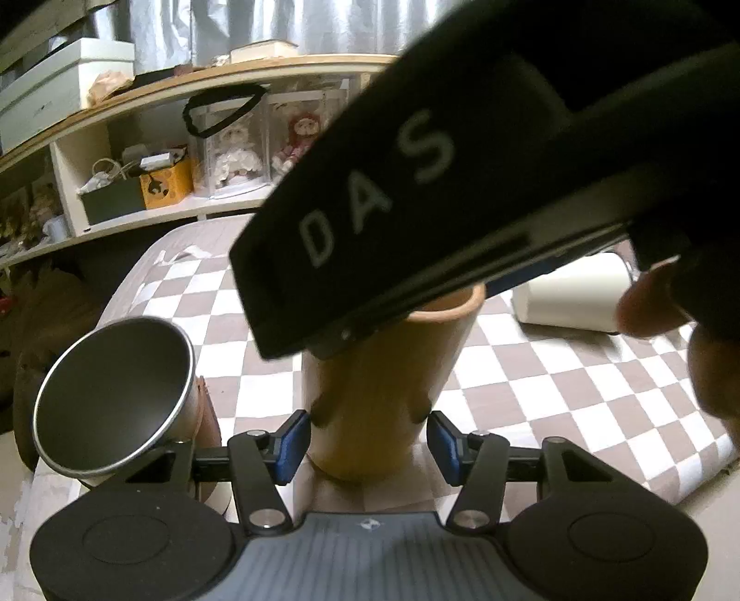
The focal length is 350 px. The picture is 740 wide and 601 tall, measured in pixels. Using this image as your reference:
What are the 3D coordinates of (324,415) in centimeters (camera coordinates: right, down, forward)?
(-1.9, 3.4, 14.5)

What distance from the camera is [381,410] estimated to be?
132 mm

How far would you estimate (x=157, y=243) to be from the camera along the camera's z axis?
568 mm

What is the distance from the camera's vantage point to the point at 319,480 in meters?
0.192

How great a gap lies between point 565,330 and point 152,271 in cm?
47.7

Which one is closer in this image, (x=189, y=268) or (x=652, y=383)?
(x=652, y=383)

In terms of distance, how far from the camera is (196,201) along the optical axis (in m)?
0.656

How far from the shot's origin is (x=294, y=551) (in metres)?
0.052

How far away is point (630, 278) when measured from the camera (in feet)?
0.798

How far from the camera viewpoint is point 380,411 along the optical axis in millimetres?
132

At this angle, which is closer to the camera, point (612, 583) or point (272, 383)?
point (612, 583)

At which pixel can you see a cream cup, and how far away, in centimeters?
[574,296], 26.1 centimeters

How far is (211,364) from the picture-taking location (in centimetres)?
25.7

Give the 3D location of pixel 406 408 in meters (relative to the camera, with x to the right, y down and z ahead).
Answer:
(0.014, 0.028, 0.133)

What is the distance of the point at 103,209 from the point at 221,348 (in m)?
0.691

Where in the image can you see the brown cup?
(379, 384)

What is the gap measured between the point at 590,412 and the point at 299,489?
0.721 feet

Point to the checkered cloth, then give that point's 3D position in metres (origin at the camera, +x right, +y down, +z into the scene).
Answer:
[578, 379], at (0.176, 0.036, 0.251)

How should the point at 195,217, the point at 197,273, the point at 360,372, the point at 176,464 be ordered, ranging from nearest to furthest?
1. the point at 176,464
2. the point at 360,372
3. the point at 197,273
4. the point at 195,217

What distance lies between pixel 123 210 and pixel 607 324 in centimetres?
92.4

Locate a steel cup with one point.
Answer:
(111, 393)
